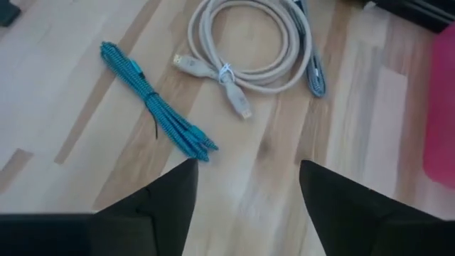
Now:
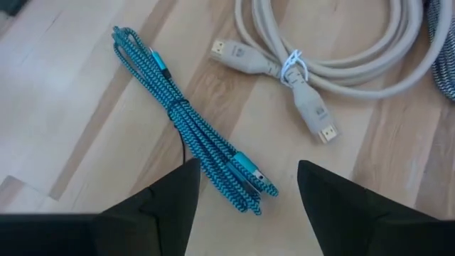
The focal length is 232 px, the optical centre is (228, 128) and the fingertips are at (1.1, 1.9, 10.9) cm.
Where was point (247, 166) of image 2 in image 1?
[199, 134]
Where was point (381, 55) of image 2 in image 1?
[277, 67]
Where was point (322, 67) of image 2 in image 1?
[242, 73]
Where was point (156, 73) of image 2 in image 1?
[136, 75]
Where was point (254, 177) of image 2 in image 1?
[204, 140]
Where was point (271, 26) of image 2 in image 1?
[212, 47]
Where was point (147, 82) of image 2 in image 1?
[129, 81]
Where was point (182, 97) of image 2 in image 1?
[154, 91]
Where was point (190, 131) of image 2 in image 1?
[161, 113]
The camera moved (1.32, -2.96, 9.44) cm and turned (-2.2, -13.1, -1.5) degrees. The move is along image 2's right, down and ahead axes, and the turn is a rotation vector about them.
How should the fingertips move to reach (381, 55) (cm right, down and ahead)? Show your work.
Match in image 1: (277, 67)
Lens distortion: small
With the camera's turn undone = (277, 67) rotated by (2.2, 13.1, 1.5) degrees = (339, 54)
Shift in x = 339 - 381 = -42 px
Pixels from centre = 339 - 228 = 111 px
Depth = (focal length * move right - pixels from centre * move ahead) / shift = (232 * 1.32 - 111 * 9.44) / (-42) = (306.24 - 1047.84) / (-42) = -741.6 / (-42) = 17.7 cm
Right of the camera ~ 11.8 cm
Down from the camera ~ -5.7 cm
From the fingertips = (right, down, depth) - fingertips = (11.8, -5.7, 17.7) - (1.1, 1.9, 10.9) = (10.7, -7.6, 6.8) cm
Is that point where the fingertips would close? no
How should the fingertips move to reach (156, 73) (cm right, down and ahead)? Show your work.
Match in image 1: (136, 75)
Lens distortion: small
With the camera's turn undone = (136, 75) rotated by (2.2, 13.1, 1.5) degrees = (194, 67)
Shift in x = 194 - 156 = 38 px
Pixels from centre = 194 - 228 = -34 px
Depth = (focal length * move right - pixels from centre * move ahead) / shift = (232 * 1.32 - (-34) * 9.44) / 38 = (306.24 - (-320.96)) / 38 = 627.2 / 38 = 16.5 cm
Right of the camera = (x - centre x) * depth / focal length = (156 - 228) * 16.5 / 232 = -5.1 cm
Down from the camera = (y - centre y) * depth / focal length = (73 - 128) * 16.5 / 232 = -3.9 cm
From the fingertips = (right, down, depth) - fingertips = (-5.1, -3.9, 16.5) - (1.1, 1.9, 10.9) = (-6.2, -5.8, 5.6) cm
Is that point where the fingertips would close? no
